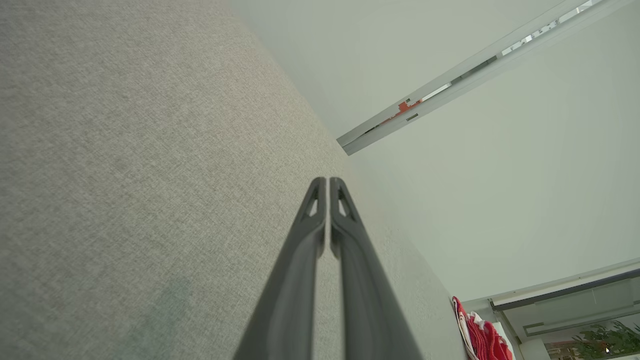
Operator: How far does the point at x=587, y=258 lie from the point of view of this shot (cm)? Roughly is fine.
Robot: Approximately 90 centimetres.
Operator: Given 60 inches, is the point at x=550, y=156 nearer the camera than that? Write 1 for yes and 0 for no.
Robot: 1
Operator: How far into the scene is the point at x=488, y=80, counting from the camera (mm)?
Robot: Approximately 639 millimetres.
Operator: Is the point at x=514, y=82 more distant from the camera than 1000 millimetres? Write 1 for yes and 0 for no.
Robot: 0
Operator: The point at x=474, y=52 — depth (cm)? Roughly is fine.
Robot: Approximately 61 centimetres.
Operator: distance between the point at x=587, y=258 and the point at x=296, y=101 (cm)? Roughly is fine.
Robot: Approximately 129 centimetres.
